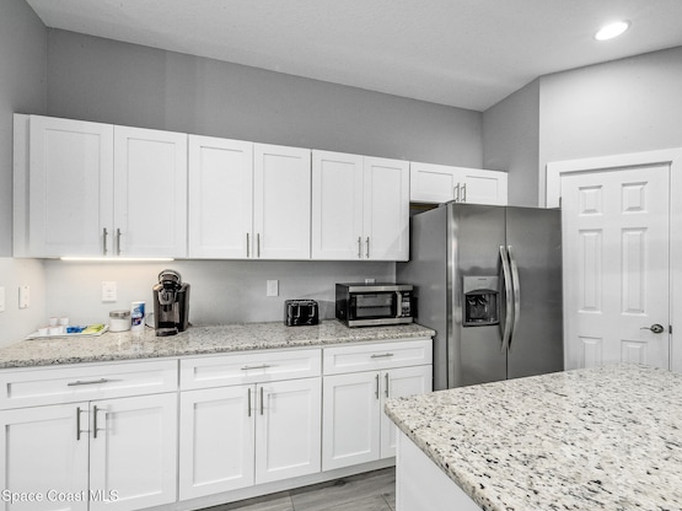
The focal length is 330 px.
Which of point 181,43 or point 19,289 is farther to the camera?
point 181,43

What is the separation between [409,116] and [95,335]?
3.01 metres

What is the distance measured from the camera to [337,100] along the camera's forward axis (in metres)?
2.86

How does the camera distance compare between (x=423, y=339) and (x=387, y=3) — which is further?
(x=423, y=339)

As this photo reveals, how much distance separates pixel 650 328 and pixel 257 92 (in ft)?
11.1

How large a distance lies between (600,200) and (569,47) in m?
1.12

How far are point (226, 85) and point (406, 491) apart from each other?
9.14 ft

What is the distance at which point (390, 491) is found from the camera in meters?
2.07

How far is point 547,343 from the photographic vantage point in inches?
91.8

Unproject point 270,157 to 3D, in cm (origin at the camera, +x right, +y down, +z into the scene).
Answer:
(-49, -68, 230)

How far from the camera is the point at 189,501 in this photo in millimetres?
1876

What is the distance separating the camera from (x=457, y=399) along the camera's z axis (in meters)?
1.08

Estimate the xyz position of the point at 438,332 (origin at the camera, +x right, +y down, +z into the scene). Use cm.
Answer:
(69, 54, 229)

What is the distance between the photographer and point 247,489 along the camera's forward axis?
77.7 inches

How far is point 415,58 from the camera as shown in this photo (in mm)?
2478

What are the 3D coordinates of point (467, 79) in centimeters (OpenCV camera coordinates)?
(107, -148, 274)

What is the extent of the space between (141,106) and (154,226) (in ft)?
3.20

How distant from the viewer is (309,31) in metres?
2.19

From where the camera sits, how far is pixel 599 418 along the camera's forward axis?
36.3 inches

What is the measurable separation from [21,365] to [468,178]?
3.16m

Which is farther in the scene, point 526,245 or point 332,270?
point 332,270
